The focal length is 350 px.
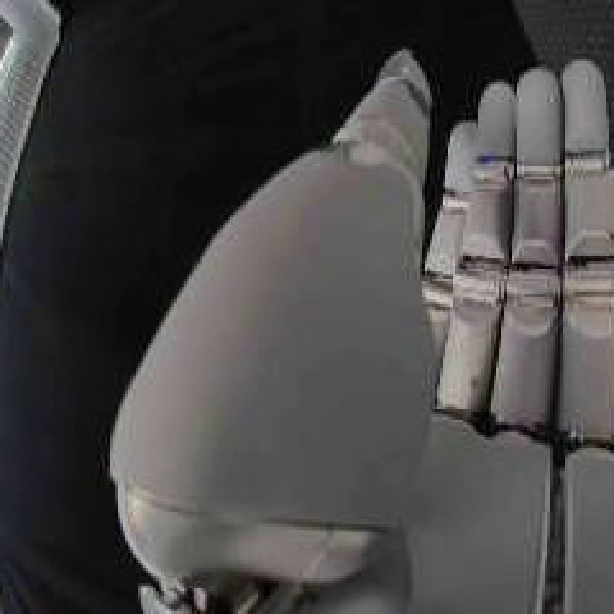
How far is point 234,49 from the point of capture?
2.942 feet

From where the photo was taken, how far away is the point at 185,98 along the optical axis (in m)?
0.922

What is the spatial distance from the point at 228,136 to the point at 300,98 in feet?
0.656

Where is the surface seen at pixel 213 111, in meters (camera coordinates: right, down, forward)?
(-0.264, -0.409, 0.877)

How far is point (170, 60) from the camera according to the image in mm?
980

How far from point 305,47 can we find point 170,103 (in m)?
0.432

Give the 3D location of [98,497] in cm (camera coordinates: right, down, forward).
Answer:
(-50.4, 38.6, 75.7)

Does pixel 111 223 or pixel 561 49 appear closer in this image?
pixel 561 49

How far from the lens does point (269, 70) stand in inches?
33.13

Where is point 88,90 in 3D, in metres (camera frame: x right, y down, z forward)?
(-0.870, -0.599, 1.114)

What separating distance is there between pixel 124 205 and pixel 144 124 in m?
0.215

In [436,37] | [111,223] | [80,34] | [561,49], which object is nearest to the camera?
[561,49]

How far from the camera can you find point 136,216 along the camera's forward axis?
0.900 m

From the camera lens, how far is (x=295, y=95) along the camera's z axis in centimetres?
80.0

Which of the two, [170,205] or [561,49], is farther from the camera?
[170,205]

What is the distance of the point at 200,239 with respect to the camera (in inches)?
31.92

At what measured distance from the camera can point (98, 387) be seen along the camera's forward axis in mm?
840

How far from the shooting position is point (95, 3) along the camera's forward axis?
125.5cm

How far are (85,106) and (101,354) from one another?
2.519ft

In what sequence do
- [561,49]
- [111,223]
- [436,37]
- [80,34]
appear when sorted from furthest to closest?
[80,34], [111,223], [436,37], [561,49]

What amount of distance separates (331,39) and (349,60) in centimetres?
8.3

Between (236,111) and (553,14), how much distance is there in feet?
2.526
